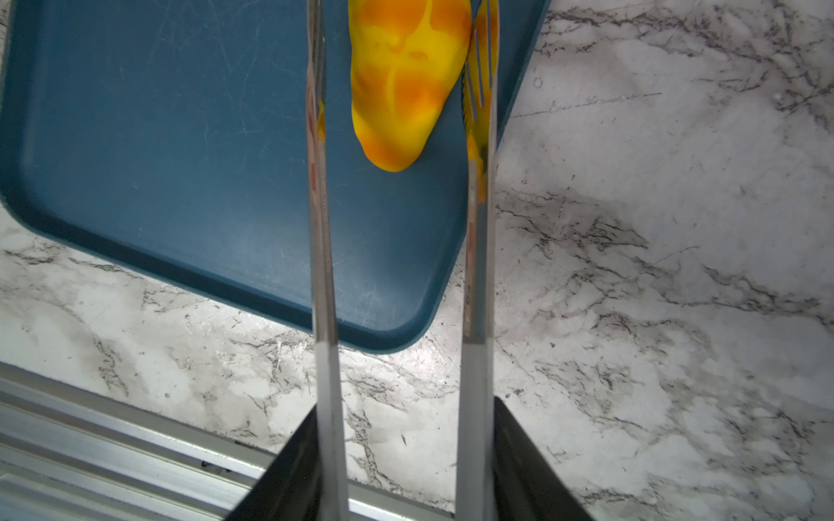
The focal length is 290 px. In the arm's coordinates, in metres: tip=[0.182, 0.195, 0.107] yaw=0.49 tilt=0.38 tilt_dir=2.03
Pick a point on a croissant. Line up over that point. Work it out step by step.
Croissant: at (406, 81)
Spot straight below the gripper: (406, 322)
Error right in the picture ≈ 0.000 m
Error up in the picture ≈ 0.123 m
Picture right, in the arm's axes = (cos(yaw), sin(yaw)) = (cos(0.49), sin(0.49)) = (0.882, 0.471)
Picture up, in the arm's axes = (-sin(yaw), cos(yaw)) = (-0.471, 0.882)
Move = error right × picture right + error up × picture up = 0.000 × (0.882, 0.471) + 0.123 × (-0.471, 0.882) = (-0.058, 0.108) m
Target = tip + move = (0.182, 0.195) + (-0.058, 0.108) = (0.124, 0.303) m
Distance to move = √((-0.058)² + 0.108²) = 0.123 m
Lined up before the move (within 0.02 m)? 0.123 ≥ 0.02, so no
